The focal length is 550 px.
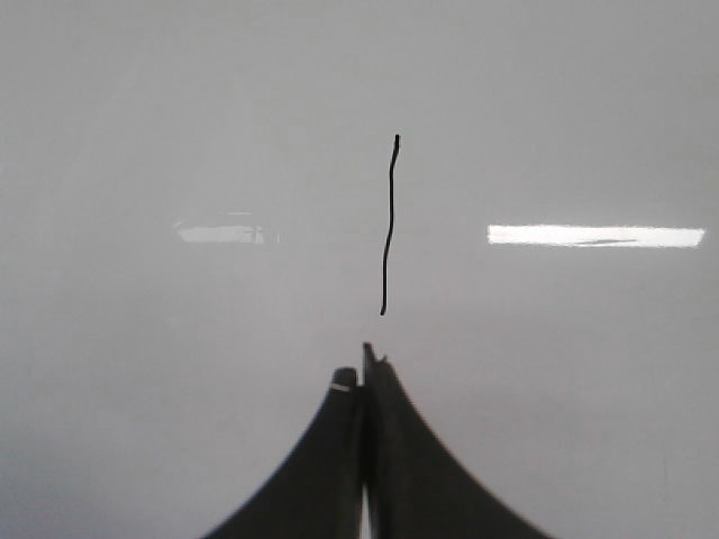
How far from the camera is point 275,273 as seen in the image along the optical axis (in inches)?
17.29

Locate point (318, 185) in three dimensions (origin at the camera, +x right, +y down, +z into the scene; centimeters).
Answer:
(-2.9, -5.6, 43.4)

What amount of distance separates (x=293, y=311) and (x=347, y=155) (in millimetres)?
129

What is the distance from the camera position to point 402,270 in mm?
410

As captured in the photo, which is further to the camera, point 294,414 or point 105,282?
point 105,282

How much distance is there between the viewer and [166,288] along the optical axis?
469mm

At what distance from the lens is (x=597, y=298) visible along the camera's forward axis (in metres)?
0.370

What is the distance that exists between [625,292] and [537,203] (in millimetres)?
81

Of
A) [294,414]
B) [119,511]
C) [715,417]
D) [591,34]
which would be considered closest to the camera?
[715,417]

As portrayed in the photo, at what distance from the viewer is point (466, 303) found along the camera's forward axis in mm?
395

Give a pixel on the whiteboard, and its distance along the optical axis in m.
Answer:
(136, 112), 0.485 m

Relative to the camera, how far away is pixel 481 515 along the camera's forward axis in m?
0.064

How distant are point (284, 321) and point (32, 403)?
265 mm

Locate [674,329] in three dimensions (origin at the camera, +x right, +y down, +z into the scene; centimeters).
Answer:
(20.3, 4.7, 35.6)

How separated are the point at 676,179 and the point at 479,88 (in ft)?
0.476

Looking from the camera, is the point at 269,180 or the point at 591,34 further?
the point at 269,180

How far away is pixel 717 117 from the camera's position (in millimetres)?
359

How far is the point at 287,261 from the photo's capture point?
0.437 metres
